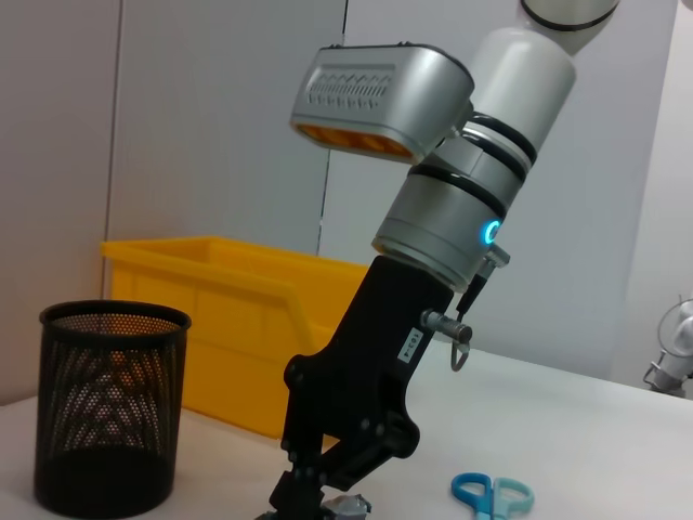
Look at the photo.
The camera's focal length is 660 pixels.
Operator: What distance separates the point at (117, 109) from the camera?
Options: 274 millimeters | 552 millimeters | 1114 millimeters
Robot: 552 millimeters
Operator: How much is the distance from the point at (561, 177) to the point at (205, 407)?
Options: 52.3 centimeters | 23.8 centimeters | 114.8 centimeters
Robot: 52.3 centimeters
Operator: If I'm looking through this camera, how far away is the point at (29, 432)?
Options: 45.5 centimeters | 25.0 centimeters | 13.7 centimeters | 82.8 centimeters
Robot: 45.5 centimeters
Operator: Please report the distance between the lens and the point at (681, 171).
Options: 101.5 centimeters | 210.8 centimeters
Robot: 210.8 centimeters
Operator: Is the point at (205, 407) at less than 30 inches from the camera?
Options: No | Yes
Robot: Yes
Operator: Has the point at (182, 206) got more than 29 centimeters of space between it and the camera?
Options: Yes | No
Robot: Yes
